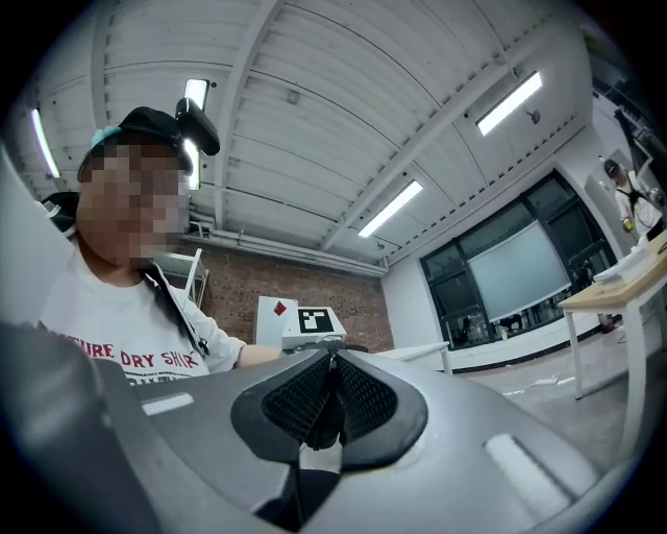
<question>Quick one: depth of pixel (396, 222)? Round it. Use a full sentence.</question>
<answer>The estimated depth of pixel (396, 222) from the camera is 3.0 m.</answer>
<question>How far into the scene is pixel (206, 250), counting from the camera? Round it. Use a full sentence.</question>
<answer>Relative to the camera, pixel (206, 250) sits at a depth of 2.4 m.</answer>
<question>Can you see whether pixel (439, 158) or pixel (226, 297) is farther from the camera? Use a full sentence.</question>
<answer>Checking pixel (439, 158) against pixel (226, 297), the farther from the camera turns out to be pixel (226, 297).</answer>
